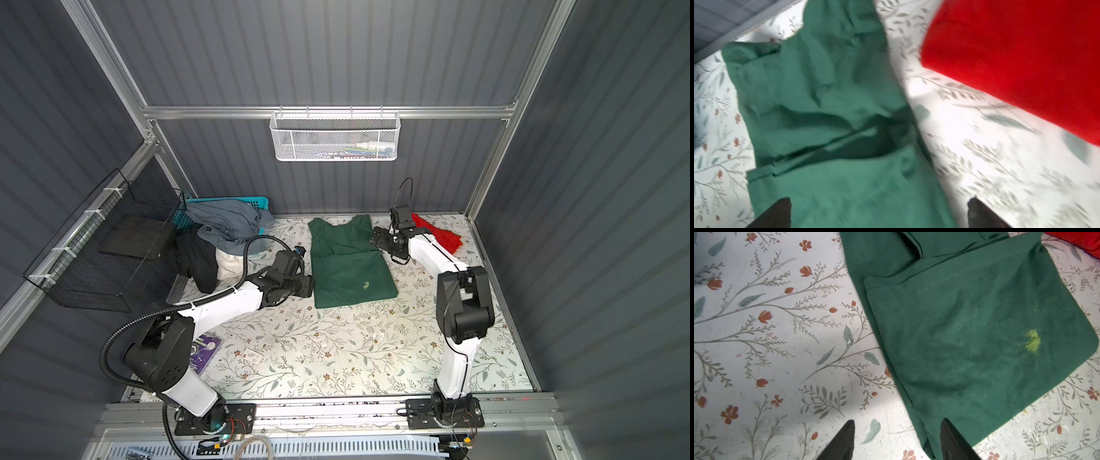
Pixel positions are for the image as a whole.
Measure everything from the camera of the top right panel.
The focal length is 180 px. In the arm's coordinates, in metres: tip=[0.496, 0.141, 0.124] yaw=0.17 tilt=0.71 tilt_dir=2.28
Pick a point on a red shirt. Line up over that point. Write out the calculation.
Red shirt: pixel (1047, 48)
Going straight down, the gripper lands at: (911, 175)
Offset right in the picture ≈ 0.102 m
Offset up in the picture ≈ 0.091 m
Picture right, in the arm's axes = (cos(yaw), sin(yaw)) = (cos(0.17), sin(0.17)) = (0.986, 0.169)
Picture up, in the arm's axes = (-sin(yaw), cos(yaw)) = (-0.169, 0.986)
Move = offset right · picture right + offset up · picture up = 0.102 · (0.986, 0.169) + 0.091 · (-0.169, 0.986) = (0.085, 0.107) m
New position = tip + move = (0.496, 0.141) + (0.085, 0.107) = (0.581, 0.248) m
Distance to move = √(0.085² + 0.107²) = 0.137 m
Already lined up (within 0.02 m)? 0.137 ≥ 0.02, so no
